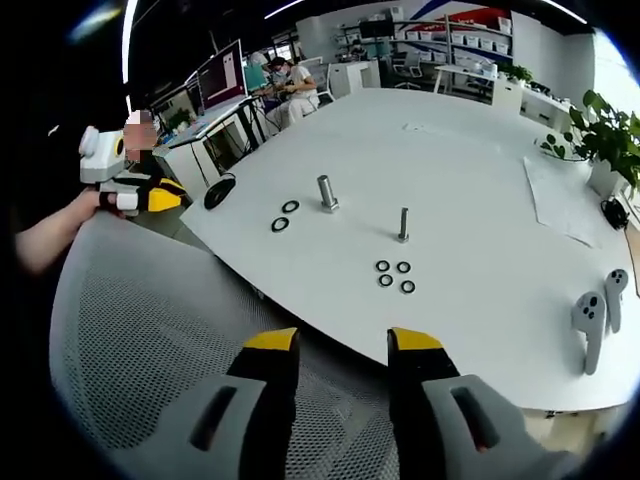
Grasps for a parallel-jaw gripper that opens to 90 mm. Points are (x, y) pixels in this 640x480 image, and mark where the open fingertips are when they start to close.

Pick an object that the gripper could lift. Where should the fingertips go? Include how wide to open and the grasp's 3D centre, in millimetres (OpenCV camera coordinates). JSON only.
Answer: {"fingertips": [[315, 196], [337, 190]], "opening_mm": 39, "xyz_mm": [-18, -75, 354]}

